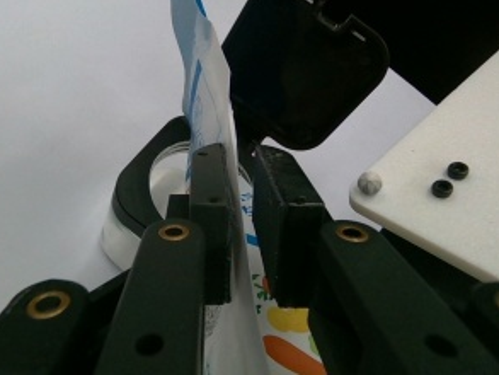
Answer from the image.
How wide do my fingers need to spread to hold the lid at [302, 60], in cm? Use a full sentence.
Side to side, the width of the lid at [302, 60] is about 7.2 centimeters.
